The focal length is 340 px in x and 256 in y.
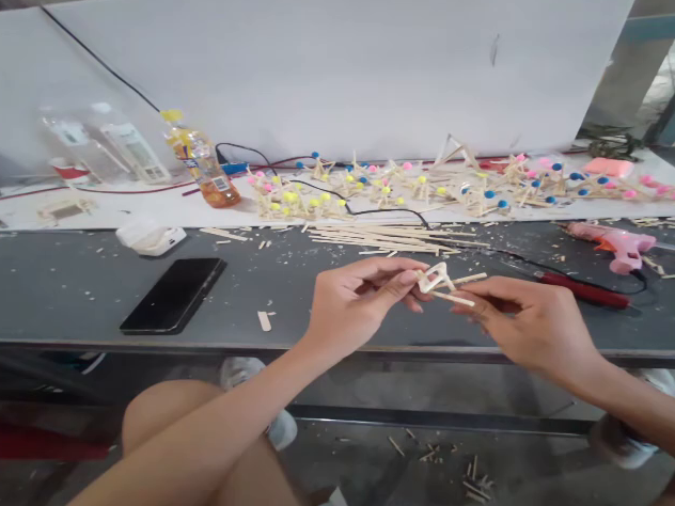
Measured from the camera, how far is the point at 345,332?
10.54 inches

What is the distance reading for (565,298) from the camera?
0.755ft

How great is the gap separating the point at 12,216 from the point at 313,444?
3.405ft

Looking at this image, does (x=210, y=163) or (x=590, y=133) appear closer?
(x=210, y=163)

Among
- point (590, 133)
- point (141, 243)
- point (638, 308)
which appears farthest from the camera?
point (590, 133)

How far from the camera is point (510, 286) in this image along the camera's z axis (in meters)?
0.246

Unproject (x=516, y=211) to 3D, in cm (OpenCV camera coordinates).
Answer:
(29.9, -9.2, 53.9)

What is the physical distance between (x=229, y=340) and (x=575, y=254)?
0.485 m

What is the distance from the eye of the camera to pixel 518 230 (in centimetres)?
50.7

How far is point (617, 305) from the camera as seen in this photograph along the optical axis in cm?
34.3

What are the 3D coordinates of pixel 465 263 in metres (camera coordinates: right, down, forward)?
(0.181, 0.019, 0.462)

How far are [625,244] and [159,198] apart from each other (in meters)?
0.881

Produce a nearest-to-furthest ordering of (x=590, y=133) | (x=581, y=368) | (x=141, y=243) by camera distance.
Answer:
(x=581, y=368) → (x=141, y=243) → (x=590, y=133)

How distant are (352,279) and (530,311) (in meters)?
0.139

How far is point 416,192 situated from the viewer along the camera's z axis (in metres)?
0.630

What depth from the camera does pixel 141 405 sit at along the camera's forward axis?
34.5cm

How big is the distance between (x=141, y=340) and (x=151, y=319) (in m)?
0.034

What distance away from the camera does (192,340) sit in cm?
44.1

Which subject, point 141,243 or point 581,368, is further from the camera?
point 141,243

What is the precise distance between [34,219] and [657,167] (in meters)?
1.297

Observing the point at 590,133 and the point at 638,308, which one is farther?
the point at 590,133

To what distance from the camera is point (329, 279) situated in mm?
277

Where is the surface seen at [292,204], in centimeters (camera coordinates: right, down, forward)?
(-7.8, -11.4, 62.7)
